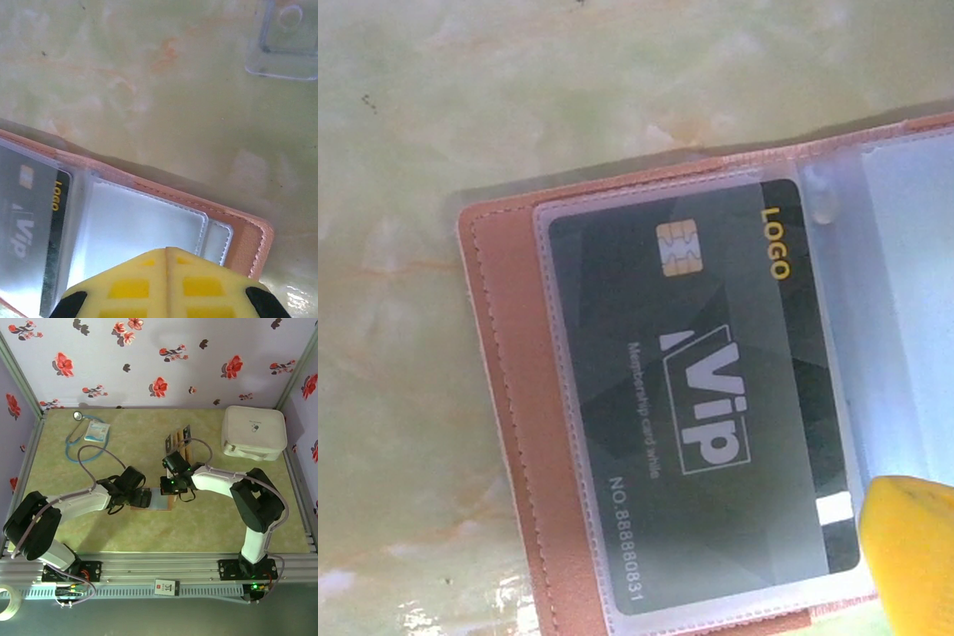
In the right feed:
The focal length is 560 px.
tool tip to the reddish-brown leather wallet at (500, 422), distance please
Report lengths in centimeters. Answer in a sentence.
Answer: The gap is 3.5cm.
